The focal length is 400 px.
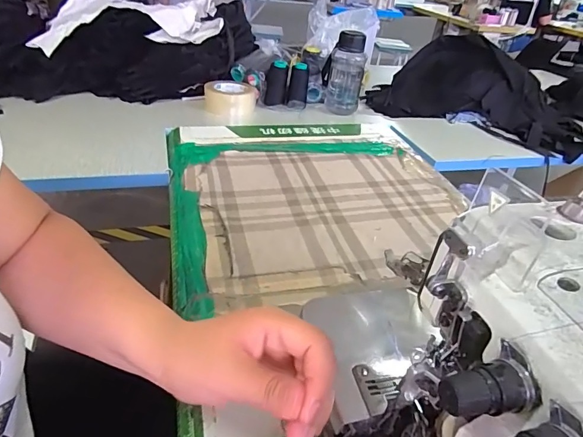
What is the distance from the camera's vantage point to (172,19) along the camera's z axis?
3.355ft

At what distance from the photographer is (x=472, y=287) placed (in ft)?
0.718

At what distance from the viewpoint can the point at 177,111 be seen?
1033 millimetres

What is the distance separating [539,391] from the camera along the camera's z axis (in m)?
0.181

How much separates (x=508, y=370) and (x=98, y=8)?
1173 mm

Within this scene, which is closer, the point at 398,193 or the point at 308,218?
the point at 308,218

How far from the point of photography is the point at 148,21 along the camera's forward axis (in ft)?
3.305

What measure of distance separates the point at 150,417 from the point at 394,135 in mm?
776

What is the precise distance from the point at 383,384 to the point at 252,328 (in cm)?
10.9

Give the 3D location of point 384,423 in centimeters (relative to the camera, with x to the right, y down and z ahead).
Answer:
(6.8, 15.0, 29.5)

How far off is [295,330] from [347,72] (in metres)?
0.931

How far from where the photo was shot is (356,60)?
1004 millimetres

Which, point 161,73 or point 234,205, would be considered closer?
point 234,205

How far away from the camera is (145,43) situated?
3.278 feet

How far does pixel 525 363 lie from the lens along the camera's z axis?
186 millimetres

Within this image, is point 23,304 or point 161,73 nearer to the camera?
point 23,304

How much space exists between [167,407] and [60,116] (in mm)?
733

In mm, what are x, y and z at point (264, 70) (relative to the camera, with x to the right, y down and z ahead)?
(-70, -378, 1026)

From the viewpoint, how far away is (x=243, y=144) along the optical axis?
0.834 meters

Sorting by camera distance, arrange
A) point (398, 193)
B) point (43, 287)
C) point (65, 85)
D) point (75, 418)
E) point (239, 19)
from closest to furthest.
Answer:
point (43, 287), point (75, 418), point (398, 193), point (65, 85), point (239, 19)

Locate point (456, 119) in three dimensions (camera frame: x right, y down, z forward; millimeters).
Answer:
(464, -280, 1131)

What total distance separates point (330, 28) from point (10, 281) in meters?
1.126

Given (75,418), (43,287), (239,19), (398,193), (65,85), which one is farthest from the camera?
(239,19)
